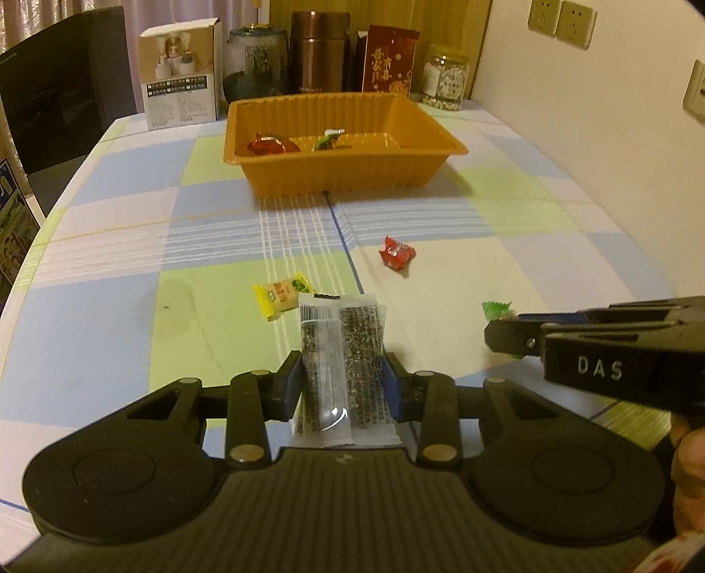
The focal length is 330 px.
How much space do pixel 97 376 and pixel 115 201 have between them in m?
0.242

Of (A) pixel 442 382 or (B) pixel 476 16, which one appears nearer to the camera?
(A) pixel 442 382

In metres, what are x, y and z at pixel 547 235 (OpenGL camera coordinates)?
(0.255, 0.056, -0.358)

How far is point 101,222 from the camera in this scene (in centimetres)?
30.7

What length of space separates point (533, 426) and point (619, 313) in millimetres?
144

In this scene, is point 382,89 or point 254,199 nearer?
point 254,199

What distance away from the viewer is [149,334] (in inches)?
8.89

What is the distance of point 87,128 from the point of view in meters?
0.555

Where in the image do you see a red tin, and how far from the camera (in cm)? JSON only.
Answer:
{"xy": [387, 62], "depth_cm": 52.9}

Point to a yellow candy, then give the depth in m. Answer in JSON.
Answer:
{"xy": [284, 298], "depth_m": 0.251}

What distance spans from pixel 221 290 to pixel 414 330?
16.1 centimetres

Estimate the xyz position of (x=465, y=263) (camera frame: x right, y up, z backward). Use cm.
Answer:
(11.8, 1.6, -31.0)

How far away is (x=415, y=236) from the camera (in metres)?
0.329

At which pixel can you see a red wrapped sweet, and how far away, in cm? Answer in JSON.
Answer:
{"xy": [267, 144], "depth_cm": 39.1}

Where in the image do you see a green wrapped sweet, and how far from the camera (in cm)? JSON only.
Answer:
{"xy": [331, 140], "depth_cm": 41.1}

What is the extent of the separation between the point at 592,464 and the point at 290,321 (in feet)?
0.739

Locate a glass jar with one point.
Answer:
[444,84]

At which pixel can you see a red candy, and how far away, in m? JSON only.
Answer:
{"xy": [396, 256], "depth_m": 0.290}

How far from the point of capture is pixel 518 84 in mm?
552

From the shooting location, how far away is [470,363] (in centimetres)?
23.5

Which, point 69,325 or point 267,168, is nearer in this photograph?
point 69,325

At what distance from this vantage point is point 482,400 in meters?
0.087

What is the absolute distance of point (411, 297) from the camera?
275mm
